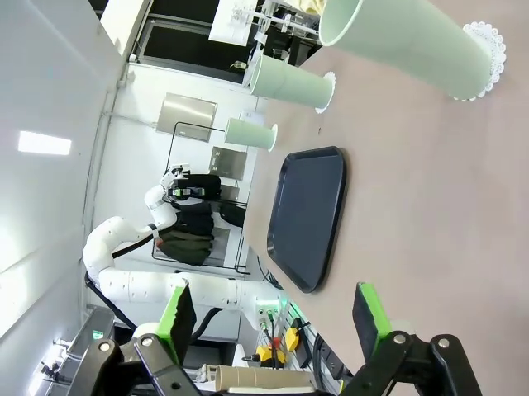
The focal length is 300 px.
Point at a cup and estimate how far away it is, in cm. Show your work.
Pixel: (241, 132)
Edge pixels: (249, 145), (252, 123)
Span in the image = √((252 − 249)² + (145 − 123)²) = 22 px
Real span ≈ 7.3 cm
Depth = focal length × real span ÷ span in the image = 300 × 7.3 ÷ 22 = 99.5 cm
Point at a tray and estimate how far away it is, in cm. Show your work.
Pixel: (312, 176)
Edge pixels: (292, 279), (319, 148)
Span in the image = √((319 − 292)² + (279 − 148)²) = 134 px
Real span ≈ 26.5 cm
Depth = focal length × real span ÷ span in the image = 300 × 26.5 ÷ 134 = 59.3 cm
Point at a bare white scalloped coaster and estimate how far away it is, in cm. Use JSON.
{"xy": [329, 76], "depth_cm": 60.1}
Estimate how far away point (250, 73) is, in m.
3.272
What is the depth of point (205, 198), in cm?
416.9
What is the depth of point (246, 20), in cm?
274.3
